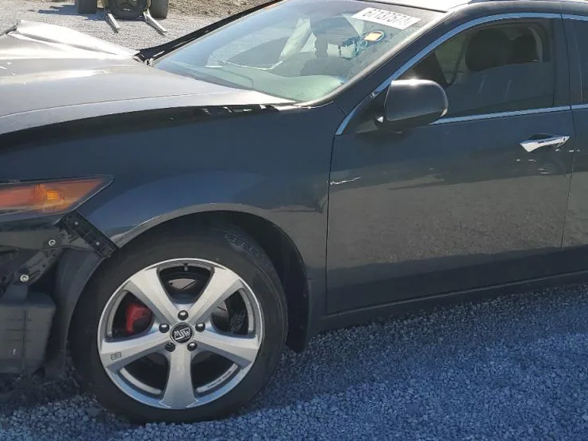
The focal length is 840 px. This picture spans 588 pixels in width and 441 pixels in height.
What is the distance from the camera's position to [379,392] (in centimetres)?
360

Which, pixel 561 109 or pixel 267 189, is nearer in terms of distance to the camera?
pixel 267 189

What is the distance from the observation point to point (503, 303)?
15.2 feet

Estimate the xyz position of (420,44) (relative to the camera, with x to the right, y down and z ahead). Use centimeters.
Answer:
(55, -77, 361)

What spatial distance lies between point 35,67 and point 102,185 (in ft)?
3.36

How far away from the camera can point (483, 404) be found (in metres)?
3.56

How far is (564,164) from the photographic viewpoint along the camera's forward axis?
3.97 metres

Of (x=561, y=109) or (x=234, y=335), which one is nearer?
(x=234, y=335)

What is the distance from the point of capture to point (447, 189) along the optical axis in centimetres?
362

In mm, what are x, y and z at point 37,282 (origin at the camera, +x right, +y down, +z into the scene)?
(-900, 218, 2997)

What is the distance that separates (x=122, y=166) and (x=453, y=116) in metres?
1.53

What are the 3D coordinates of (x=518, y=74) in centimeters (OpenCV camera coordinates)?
(108, -70, 396)

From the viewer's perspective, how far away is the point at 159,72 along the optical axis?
3.87 metres

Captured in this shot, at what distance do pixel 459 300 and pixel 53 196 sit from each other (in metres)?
1.94

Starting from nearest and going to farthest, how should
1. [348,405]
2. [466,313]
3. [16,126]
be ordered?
[16,126]
[348,405]
[466,313]

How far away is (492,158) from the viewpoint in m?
3.73

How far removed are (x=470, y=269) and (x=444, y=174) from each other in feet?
1.72

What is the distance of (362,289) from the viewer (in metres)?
3.55

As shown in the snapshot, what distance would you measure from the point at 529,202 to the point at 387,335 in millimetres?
951

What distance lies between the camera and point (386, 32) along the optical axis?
12.4 feet

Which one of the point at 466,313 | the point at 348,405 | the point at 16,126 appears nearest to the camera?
the point at 16,126

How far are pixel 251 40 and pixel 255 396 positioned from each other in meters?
1.84

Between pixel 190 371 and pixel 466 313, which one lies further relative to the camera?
pixel 466 313
